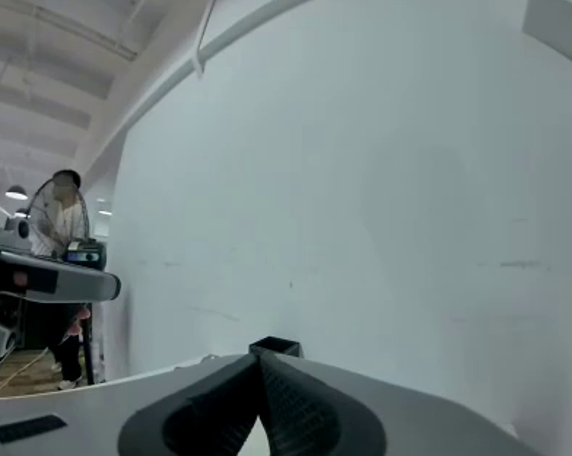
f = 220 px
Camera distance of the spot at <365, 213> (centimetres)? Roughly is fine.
50 centimetres
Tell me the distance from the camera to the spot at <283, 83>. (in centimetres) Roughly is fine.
70 centimetres
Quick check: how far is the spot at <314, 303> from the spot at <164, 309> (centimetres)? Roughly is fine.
70 centimetres
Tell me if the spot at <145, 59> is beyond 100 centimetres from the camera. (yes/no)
yes
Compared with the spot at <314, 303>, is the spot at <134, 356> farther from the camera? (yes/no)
yes
